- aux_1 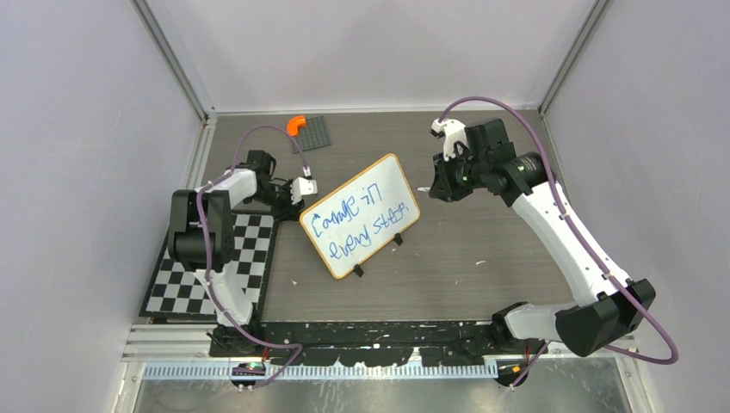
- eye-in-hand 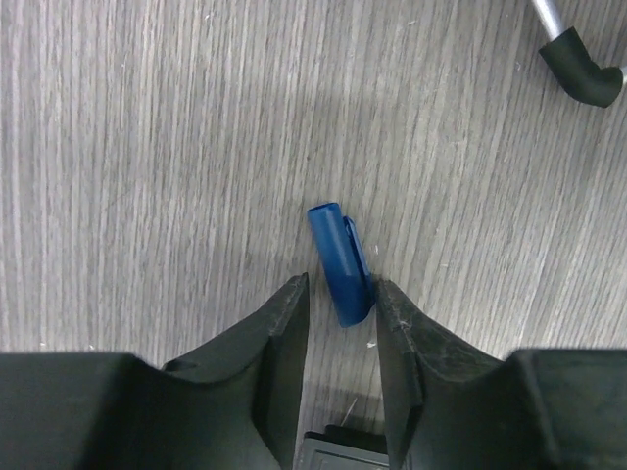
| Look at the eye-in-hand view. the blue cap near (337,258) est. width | 1.5 cm |
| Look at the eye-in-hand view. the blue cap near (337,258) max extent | 4.3 cm |
